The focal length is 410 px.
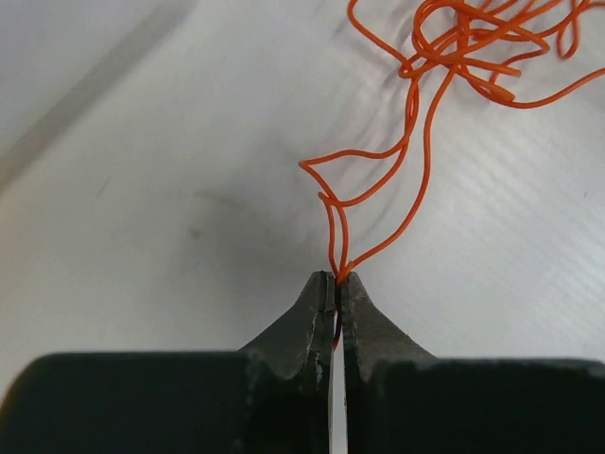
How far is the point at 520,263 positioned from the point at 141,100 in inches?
5.74

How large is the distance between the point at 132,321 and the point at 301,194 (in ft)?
0.266

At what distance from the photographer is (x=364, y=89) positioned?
0.135 meters

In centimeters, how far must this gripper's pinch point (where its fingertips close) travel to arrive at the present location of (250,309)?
3.6

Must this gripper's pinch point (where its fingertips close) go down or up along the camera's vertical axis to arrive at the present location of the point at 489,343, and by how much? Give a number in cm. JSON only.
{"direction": "down", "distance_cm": 2.7}

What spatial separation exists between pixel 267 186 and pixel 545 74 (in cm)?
10.2

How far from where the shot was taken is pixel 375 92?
135 millimetres

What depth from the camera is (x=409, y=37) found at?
0.130 metres

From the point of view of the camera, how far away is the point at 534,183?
13.9 centimetres

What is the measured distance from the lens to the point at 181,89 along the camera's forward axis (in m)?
0.139

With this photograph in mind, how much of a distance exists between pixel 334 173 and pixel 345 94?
0.027 metres

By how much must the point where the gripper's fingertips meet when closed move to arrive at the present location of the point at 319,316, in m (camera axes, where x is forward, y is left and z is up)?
(-0.049, 0.009, -0.002)

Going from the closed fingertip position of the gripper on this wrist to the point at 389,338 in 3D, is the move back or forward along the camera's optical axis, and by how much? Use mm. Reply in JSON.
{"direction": "back", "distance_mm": 64}

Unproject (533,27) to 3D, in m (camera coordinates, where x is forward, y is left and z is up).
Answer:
(0.127, -0.076, 0.065)

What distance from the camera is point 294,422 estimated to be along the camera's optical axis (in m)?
0.052

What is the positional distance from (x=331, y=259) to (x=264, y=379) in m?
0.112

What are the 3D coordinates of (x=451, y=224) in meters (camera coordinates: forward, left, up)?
(0.145, -0.054, 0.001)

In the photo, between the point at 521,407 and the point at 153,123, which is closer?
the point at 521,407

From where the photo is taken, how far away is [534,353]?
156 millimetres

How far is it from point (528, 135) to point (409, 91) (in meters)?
0.045

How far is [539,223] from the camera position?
14.2cm

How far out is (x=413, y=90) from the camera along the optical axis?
0.134 metres

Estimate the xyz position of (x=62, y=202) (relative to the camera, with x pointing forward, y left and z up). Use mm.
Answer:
(152, 83, 8)

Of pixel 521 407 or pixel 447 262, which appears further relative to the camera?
pixel 447 262
